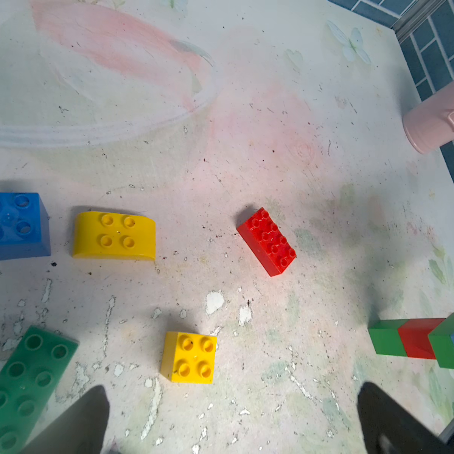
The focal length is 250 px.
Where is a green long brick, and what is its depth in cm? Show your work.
Position in the image: (443, 349)
Edge pixels: (442, 367), (451, 314)
Span in the image = √((451 - 442)² + (367 - 314)²) = 54 px
Actual span ≈ 5.4 cm
Depth = focal length × actual span / span in the image = 250 × 5.4 / 54 = 25.0 cm
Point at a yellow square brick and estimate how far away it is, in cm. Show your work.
Position in the image: (111, 235)
Edge pixels: (114, 258), (115, 213)
Span in the image = √((115 - 114)² + (258 - 213)²) = 45 px
Actual span ≈ 3.4 cm
Depth = focal length × actual span / span in the image = 250 × 3.4 / 45 = 18.9 cm
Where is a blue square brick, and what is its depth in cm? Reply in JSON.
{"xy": [10, 216], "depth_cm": 15.9}
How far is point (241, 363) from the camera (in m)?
0.24
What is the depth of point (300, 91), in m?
0.39
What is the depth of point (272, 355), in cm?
25.9
